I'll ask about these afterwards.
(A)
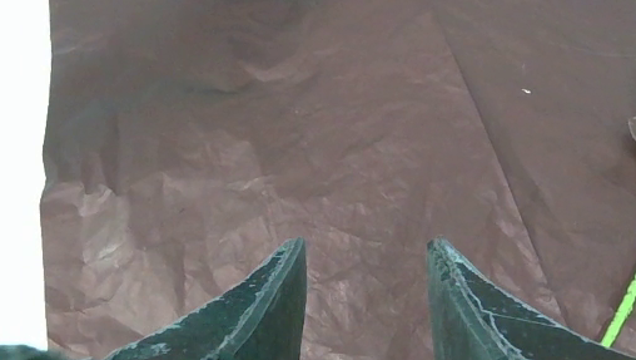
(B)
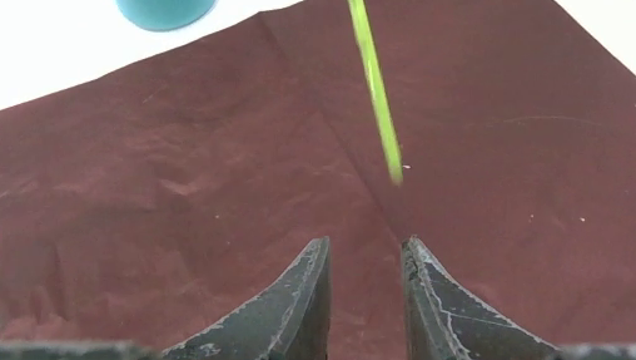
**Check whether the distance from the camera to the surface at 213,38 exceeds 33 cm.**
Yes.

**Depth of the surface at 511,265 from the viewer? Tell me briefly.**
From the lens, the surface at 511,265 is about 37.2 cm away.

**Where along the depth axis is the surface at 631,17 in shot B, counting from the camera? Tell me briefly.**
Along the camera's viewing axis, the surface at 631,17 in shot B is 49.1 cm out.

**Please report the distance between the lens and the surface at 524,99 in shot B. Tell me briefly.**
The surface at 524,99 in shot B is at a depth of 44.8 cm.

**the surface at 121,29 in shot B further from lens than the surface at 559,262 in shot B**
Yes.

